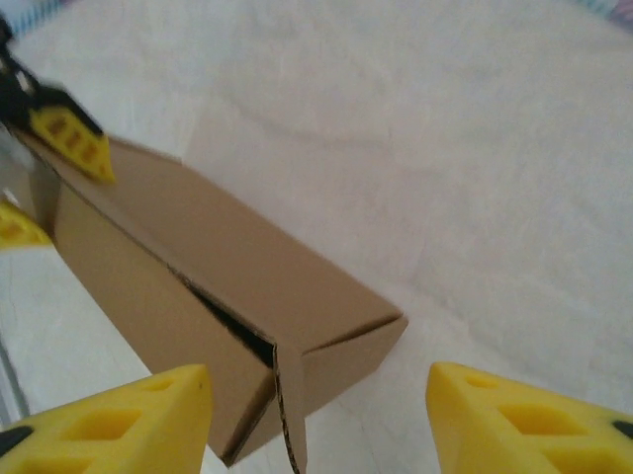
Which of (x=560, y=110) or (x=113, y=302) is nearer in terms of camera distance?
(x=113, y=302)

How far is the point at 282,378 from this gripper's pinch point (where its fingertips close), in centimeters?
5.3

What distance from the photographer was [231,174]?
0.423m

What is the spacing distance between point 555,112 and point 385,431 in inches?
13.50

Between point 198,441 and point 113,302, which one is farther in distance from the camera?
point 113,302

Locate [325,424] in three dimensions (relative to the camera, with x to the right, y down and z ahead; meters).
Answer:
(0.012, 0.154, 0.319)

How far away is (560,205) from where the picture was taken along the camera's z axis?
1.147 feet

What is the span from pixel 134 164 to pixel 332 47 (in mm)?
290

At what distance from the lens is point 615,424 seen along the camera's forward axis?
0.063 m

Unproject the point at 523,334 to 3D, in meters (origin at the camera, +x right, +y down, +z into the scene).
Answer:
(0.175, 0.079, 0.318)

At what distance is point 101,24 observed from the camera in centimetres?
55.2

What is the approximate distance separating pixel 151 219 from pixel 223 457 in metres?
0.127

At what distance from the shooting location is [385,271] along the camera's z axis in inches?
14.03

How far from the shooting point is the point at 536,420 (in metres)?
0.071

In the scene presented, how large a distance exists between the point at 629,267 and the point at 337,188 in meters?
0.261

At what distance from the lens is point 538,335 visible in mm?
316

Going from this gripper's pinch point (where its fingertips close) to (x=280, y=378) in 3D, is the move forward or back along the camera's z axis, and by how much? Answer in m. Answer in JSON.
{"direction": "forward", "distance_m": 0.047}

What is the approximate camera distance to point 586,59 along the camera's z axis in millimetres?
397

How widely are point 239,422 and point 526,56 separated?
1.481 ft

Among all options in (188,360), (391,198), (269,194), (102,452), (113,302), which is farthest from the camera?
(269,194)

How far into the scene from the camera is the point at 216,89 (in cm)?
47.0

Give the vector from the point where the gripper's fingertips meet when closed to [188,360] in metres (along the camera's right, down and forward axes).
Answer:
(-0.056, 0.019, 0.078)

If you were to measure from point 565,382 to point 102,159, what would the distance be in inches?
14.44

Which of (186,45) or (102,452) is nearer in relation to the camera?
(102,452)

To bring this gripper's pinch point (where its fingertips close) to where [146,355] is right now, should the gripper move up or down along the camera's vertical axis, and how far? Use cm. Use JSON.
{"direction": "down", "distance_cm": 2.2}

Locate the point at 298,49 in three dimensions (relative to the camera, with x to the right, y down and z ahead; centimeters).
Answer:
(-1.7, -22.9, 46.9)

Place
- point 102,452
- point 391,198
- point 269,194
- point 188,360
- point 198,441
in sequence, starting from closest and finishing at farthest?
point 102,452
point 198,441
point 188,360
point 391,198
point 269,194
